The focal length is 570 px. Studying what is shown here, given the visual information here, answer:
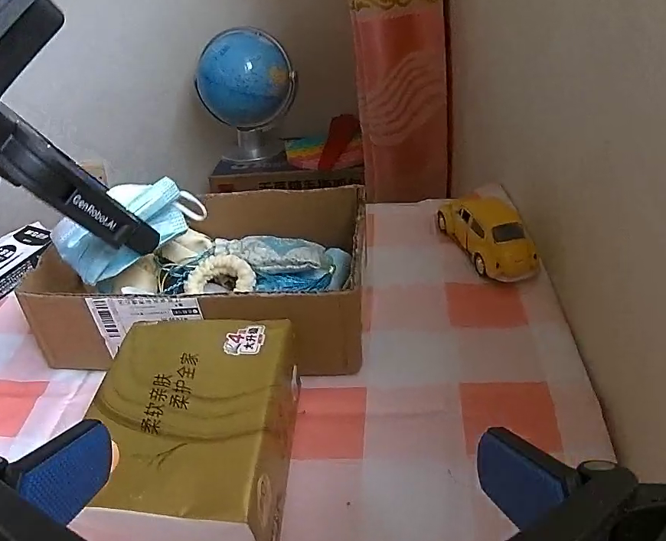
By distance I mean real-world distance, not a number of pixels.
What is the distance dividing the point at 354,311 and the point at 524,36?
298 mm

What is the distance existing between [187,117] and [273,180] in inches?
13.76

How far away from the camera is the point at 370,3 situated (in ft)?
2.595

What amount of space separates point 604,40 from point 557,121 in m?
0.108

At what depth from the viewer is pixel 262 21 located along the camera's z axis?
1.199m

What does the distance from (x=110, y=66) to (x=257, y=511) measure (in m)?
1.302

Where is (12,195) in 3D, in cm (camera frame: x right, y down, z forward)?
(-91.5, -22.6, 144.6)

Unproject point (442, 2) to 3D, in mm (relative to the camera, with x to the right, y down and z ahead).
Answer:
(174, -419, 812)

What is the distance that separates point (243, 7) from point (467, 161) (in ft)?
2.295

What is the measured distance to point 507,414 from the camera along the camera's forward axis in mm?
309

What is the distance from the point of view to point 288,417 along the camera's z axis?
0.947 feet

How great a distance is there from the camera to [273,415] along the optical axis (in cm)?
25.5

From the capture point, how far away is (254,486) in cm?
21.6

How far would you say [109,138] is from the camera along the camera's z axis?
53.23 inches

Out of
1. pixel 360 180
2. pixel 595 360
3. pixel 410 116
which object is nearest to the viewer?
pixel 595 360

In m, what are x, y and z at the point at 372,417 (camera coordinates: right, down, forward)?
(0.023, 0.083, 0.317)

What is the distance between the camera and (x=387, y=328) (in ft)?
1.270

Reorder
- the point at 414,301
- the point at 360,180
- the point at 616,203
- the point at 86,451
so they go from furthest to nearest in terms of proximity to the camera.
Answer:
the point at 360,180 > the point at 414,301 > the point at 616,203 > the point at 86,451

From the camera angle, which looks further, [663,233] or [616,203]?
[616,203]

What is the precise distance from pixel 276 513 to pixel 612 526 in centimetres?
19.9

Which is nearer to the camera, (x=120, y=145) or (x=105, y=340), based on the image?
(x=105, y=340)

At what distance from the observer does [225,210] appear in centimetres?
43.9

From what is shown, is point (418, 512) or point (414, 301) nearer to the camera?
point (418, 512)
